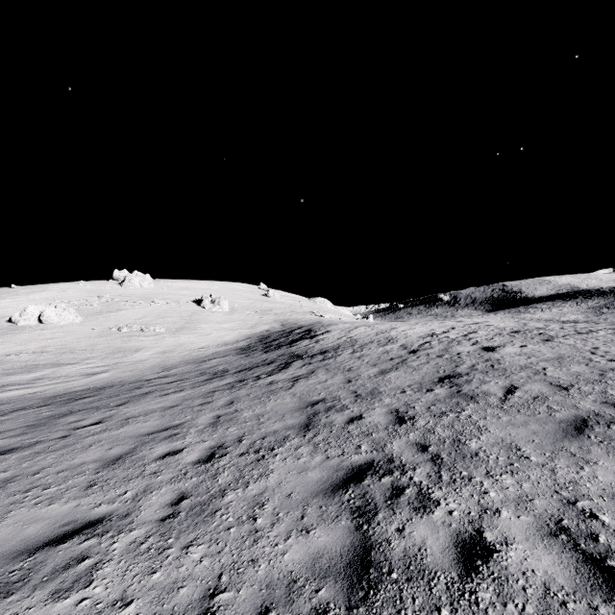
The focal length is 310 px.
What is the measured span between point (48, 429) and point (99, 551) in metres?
7.90

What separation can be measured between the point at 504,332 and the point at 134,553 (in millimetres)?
18888

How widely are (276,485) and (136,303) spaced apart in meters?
59.5

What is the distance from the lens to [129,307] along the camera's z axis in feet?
173

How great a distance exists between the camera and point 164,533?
160 inches

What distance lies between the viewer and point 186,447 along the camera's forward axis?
6.90 m

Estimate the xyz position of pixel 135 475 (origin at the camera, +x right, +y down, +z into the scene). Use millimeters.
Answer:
(-3229, 3157, 5789)

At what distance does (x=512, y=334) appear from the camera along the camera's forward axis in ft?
52.5

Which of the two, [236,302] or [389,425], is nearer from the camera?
[389,425]

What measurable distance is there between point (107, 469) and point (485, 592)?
6603mm

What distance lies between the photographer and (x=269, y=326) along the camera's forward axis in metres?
46.9

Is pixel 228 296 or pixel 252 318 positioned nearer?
pixel 252 318

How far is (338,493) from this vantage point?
442 cm

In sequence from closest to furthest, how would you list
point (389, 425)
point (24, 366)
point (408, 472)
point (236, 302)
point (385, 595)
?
1. point (385, 595)
2. point (408, 472)
3. point (389, 425)
4. point (24, 366)
5. point (236, 302)

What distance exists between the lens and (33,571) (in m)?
3.61

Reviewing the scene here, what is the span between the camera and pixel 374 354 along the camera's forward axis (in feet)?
50.5

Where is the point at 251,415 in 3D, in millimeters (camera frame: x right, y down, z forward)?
(-1577, 3032, 8625)

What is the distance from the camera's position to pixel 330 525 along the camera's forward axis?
380cm

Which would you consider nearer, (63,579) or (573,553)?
(573,553)

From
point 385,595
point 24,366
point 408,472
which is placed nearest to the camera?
point 385,595

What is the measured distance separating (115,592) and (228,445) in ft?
11.6

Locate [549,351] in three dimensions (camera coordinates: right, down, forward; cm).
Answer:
(890, 161, 1133)

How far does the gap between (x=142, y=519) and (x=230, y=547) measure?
1.65 meters
